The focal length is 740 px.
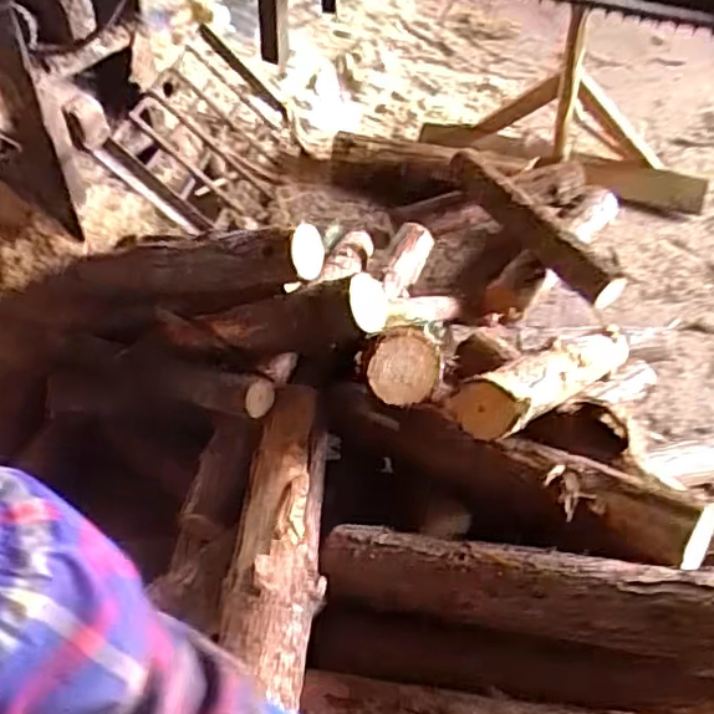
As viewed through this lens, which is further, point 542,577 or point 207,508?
point 207,508

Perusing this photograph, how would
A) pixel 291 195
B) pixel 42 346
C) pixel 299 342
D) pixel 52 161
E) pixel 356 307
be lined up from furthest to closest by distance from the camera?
pixel 291 195, pixel 52 161, pixel 42 346, pixel 299 342, pixel 356 307

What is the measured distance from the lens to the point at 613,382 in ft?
4.86

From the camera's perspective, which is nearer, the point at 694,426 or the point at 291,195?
the point at 694,426

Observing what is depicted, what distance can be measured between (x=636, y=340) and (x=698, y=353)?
18.1cm

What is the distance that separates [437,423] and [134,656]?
72.7 centimetres

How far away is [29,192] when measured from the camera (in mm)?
1864

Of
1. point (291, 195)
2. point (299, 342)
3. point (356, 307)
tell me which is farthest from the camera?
point (291, 195)

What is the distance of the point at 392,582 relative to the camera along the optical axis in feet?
2.94

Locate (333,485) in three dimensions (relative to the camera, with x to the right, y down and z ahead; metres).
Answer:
(-0.035, 0.199, 1.127)

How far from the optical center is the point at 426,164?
1992 mm

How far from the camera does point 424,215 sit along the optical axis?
1975 mm

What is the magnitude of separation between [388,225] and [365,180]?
0.19 meters

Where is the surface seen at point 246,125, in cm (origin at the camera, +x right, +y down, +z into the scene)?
(-31.6, -66.9, 218.8)

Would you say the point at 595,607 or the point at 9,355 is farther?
the point at 9,355

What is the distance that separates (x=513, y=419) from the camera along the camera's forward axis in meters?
0.96

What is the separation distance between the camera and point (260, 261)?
3.966 ft

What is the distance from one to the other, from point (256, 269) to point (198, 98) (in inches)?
45.16

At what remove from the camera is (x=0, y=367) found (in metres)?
1.53

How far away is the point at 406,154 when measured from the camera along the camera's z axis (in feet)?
6.66

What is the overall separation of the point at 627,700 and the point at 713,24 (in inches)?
37.53

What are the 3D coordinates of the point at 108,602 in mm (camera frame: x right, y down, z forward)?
(-112, 111, 334)

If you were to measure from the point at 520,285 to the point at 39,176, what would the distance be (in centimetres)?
118.0
